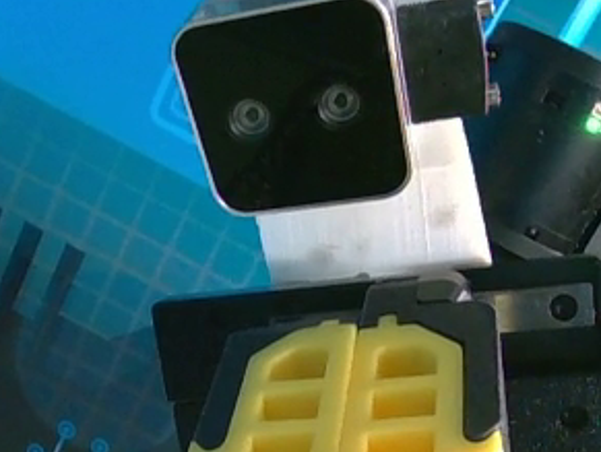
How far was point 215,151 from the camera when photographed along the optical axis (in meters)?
0.168

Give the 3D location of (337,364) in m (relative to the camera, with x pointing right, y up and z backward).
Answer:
(0.007, -0.025, -0.141)

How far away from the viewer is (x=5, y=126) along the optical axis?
2.368ft

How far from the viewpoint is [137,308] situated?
0.736 meters

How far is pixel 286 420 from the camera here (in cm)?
13.0

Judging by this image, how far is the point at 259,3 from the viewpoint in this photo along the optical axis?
15.7cm

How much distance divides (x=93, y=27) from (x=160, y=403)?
13.39 inches

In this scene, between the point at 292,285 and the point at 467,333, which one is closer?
the point at 467,333

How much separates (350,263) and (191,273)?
0.557 meters

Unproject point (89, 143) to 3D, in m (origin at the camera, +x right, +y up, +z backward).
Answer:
(-0.184, 0.071, -0.715)

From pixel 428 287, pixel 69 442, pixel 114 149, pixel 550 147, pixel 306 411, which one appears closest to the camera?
pixel 306 411

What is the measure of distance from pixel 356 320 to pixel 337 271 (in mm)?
16

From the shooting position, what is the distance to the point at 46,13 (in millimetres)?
700

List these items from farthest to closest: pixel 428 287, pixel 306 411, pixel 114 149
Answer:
pixel 114 149
pixel 428 287
pixel 306 411

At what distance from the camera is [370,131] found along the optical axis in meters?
0.163

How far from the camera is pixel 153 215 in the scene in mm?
719

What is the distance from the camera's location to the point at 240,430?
12.9cm

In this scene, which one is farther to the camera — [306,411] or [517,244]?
[517,244]

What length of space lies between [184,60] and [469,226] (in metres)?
0.068

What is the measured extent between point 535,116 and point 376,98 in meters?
0.088

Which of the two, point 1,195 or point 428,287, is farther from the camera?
point 1,195

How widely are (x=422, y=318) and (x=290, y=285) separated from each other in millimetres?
36

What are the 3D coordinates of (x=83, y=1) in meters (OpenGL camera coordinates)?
(-0.181, 0.186, -0.694)
